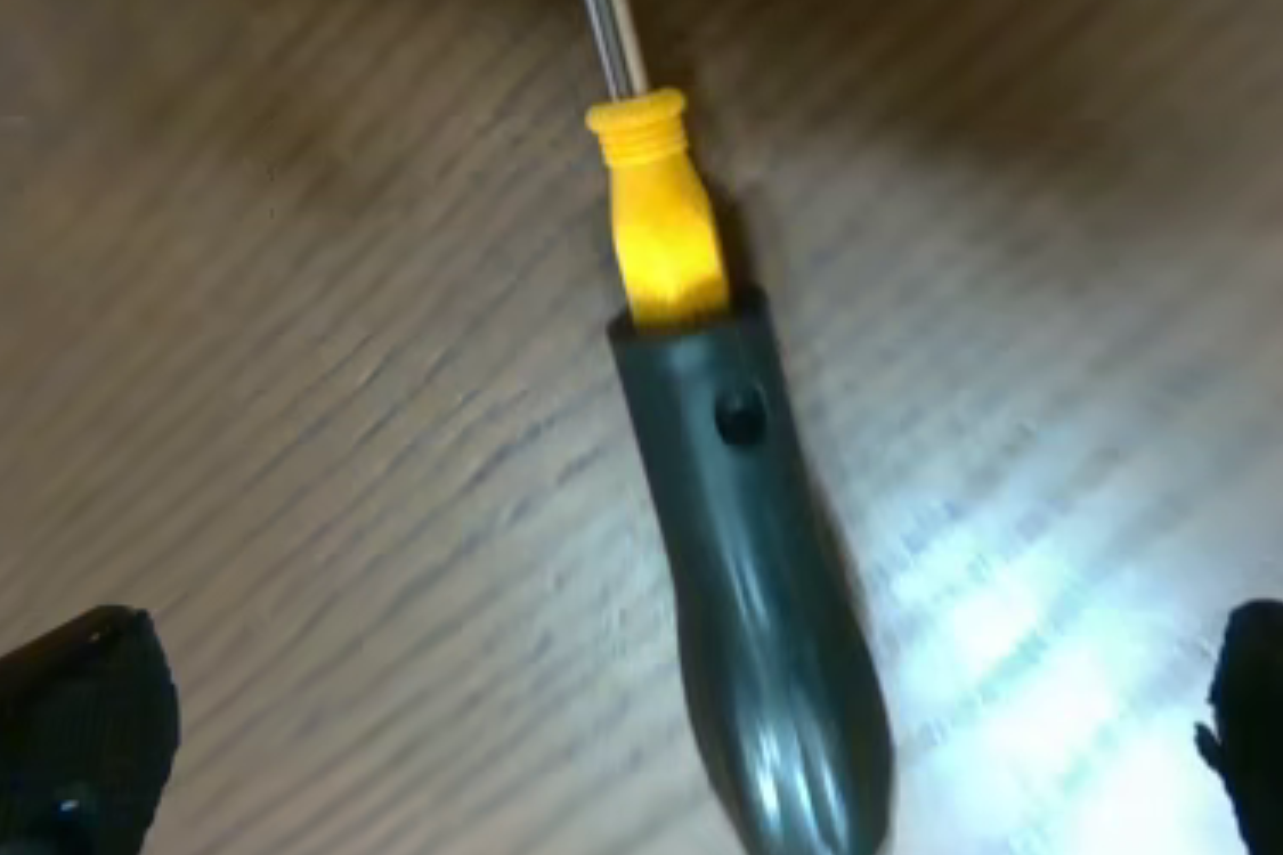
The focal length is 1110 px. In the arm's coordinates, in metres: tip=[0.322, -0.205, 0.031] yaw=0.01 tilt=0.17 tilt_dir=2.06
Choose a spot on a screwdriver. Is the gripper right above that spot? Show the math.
Screwdriver: at (774, 654)
Where the gripper would land: (690, 544)
Gap right in the image ≈ 0.010 m
Gap up in the image ≈ -0.013 m
Image right, in the arm's axes = (cos(yaw), sin(yaw)) = (cos(0.01), sin(0.01)) = (1.000, 0.010)
Image up, in the arm's axes = (-sin(yaw), cos(yaw)) = (-0.010, 1.000)
Move = gap right × image right + gap up × image up = 0.010 × (1.000, 0.010) + (-0.013) × (-0.010, 1.000) = (0.010, -0.013) m
New position = tip + move = (0.322, -0.205) + (0.010, -0.013) = (0.332, -0.218) m
Length of the move = √(0.010² + (-0.013)²) = 0.016 m
Lined up (within 0.02 m)? 0.016 < 0.02, so yes
